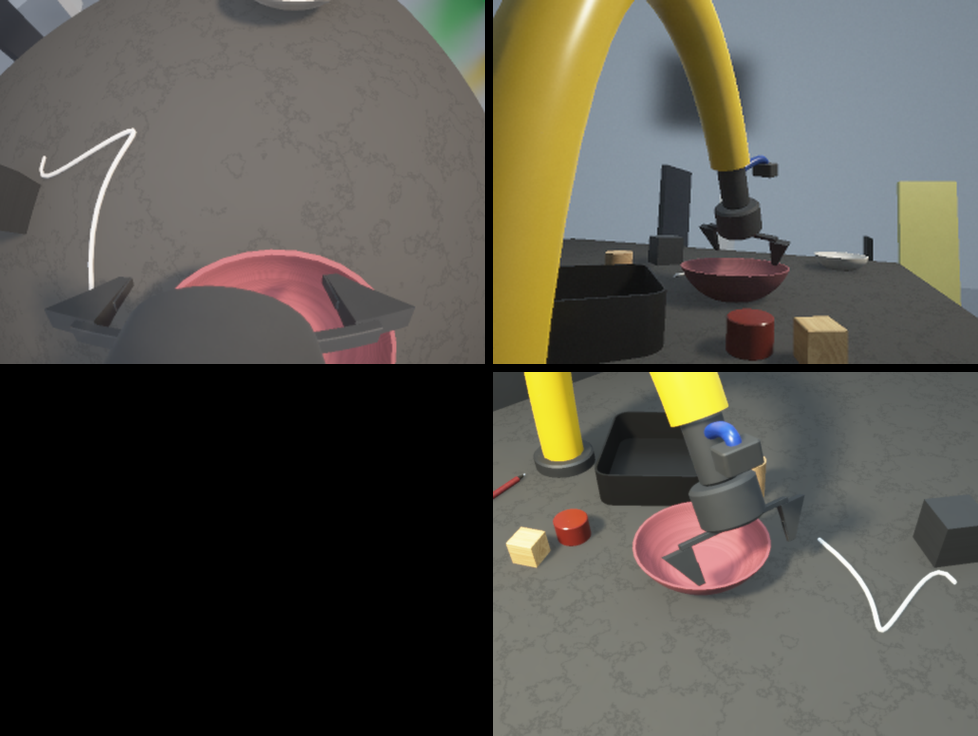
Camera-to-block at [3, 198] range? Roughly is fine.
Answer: 17cm
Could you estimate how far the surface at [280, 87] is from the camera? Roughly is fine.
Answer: 21cm
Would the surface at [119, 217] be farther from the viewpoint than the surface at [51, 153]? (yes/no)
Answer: no
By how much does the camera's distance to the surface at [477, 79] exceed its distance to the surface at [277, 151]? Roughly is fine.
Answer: 78cm
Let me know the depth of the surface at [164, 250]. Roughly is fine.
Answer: 18cm
